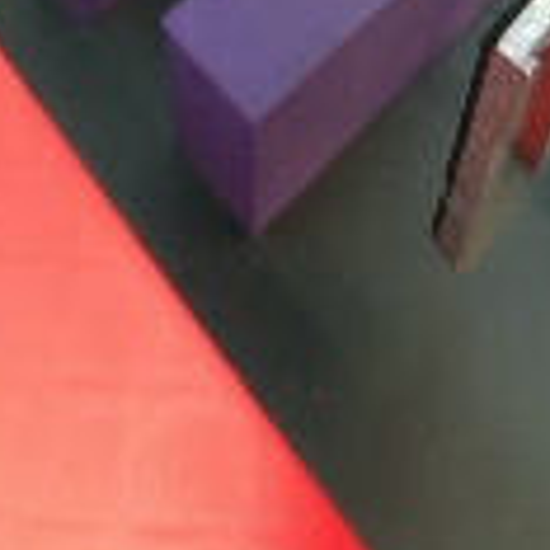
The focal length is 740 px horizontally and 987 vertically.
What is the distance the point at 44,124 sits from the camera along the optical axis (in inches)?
4.37

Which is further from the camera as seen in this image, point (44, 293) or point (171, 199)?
point (171, 199)

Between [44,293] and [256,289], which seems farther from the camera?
[256,289]

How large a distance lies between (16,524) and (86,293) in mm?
24

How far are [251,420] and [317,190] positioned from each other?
86mm

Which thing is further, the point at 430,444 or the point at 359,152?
the point at 359,152

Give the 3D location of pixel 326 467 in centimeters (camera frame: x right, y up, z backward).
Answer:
(1.0, -2.8, -14.7)

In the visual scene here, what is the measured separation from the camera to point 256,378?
0.504ft

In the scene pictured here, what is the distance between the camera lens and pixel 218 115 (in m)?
0.153

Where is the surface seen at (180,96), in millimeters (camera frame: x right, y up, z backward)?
(-21, 30, -163)

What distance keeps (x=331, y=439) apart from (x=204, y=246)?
4.4 cm

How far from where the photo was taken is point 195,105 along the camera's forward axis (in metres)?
0.160

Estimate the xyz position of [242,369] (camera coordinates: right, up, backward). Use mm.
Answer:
(-7, -14, -154)

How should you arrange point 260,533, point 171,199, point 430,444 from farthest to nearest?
point 171,199
point 430,444
point 260,533

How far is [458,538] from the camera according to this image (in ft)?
0.464

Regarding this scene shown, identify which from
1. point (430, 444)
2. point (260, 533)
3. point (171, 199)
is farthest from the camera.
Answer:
point (171, 199)

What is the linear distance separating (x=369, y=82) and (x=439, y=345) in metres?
0.048

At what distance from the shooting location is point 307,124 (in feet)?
0.520

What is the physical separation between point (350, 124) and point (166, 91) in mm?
47

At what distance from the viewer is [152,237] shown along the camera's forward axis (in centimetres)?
16.7

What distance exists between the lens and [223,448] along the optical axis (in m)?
0.091

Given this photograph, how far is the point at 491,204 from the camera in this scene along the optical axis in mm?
127
